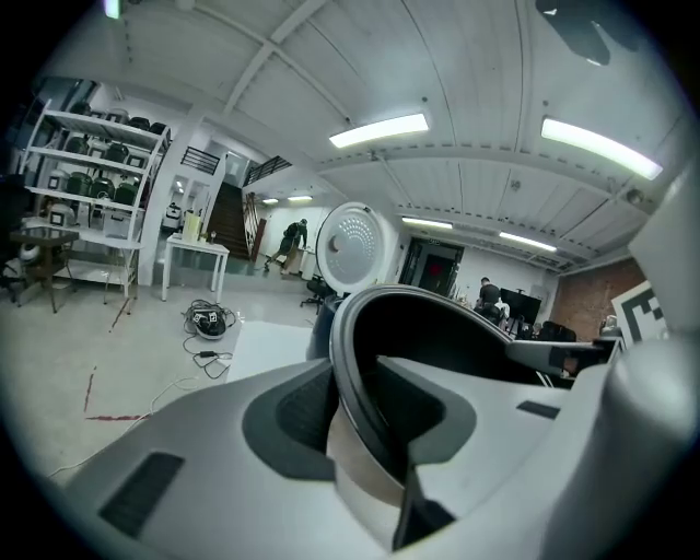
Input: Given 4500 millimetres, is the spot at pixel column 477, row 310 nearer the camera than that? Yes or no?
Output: yes
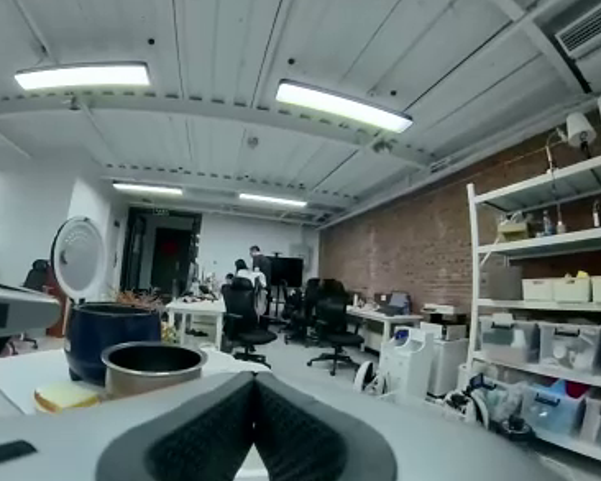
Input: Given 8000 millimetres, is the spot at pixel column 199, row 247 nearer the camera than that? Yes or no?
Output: yes
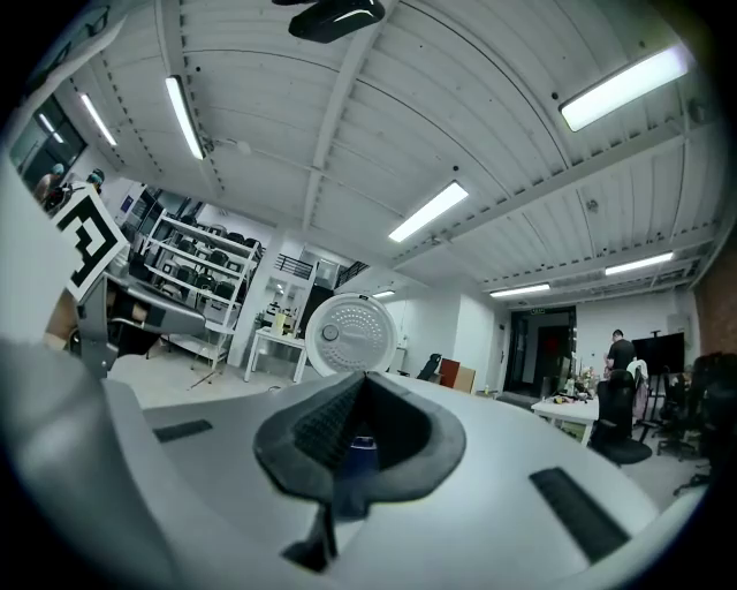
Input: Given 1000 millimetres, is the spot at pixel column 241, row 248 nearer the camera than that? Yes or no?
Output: no
